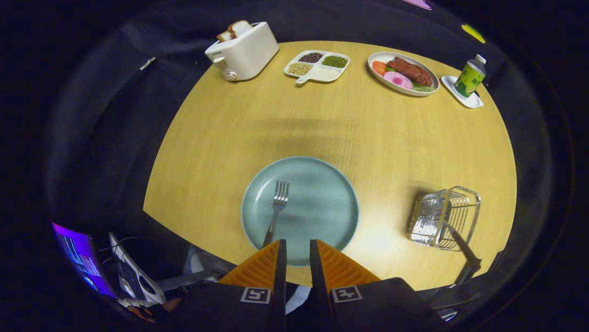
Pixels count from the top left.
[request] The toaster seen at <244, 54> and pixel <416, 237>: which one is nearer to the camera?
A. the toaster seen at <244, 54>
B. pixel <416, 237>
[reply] B
